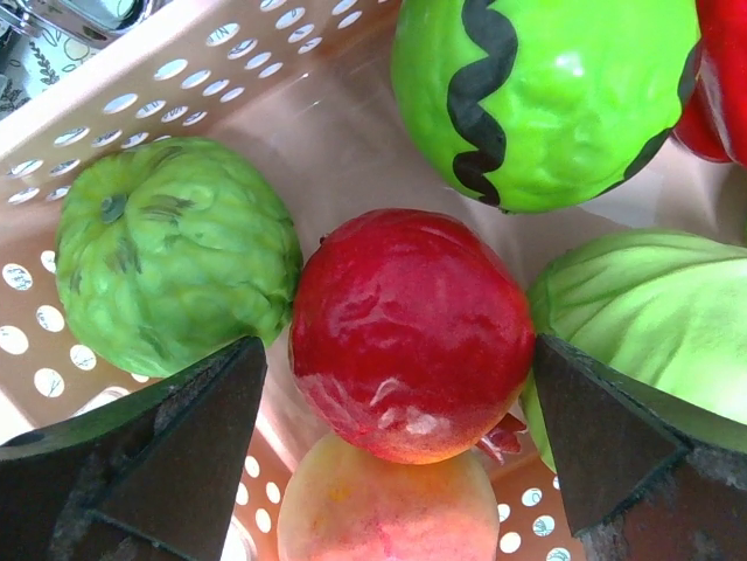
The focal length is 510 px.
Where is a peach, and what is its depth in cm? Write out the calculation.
Pixel: (372, 508)
Edges: (284, 497), (494, 497)
Size in pixels = 494 - 284 = 210 px
Real size ≈ 7.2 cm
Distance = focal length · real size / size in pixels = 510 · 7.2 / 210 = 17.5 cm
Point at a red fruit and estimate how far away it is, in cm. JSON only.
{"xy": [411, 338], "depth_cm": 12.8}
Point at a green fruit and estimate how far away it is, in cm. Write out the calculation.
Pixel: (180, 256)
Edges: (58, 289), (291, 220)
Size in pixels = √((291 - 58)² + (289 - 220)²) = 243 px
Real size ≈ 6.4 cm
Distance = focal length · real size / size in pixels = 510 · 6.4 / 243 = 13.4 cm
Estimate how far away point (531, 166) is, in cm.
12.1
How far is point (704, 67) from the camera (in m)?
0.145
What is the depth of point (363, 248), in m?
0.135
